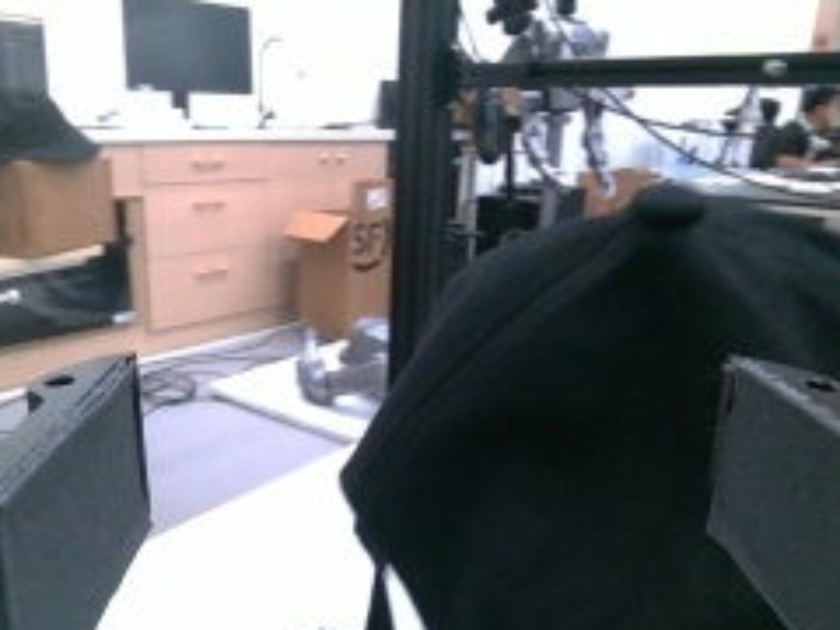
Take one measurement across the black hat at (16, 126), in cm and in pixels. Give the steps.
True size ≈ 14.2 cm
Opposite edges: (9, 89), (22, 158)
Apparent size = √((22 − 9)² + (158 − 89)²) = 70 px
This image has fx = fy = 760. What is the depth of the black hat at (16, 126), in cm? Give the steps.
Depth = focal length × true size ÷ apparent size = 760 × 14.2 ÷ 70 = 154.2 cm
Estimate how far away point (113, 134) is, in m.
2.773
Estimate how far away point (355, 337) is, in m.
2.636
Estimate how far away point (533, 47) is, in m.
1.258
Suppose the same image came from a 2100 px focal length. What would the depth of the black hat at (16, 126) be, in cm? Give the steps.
Depth = focal length × true size ÷ apparent size = 2100 × 14.2 ÷ 70 = 426.0 cm
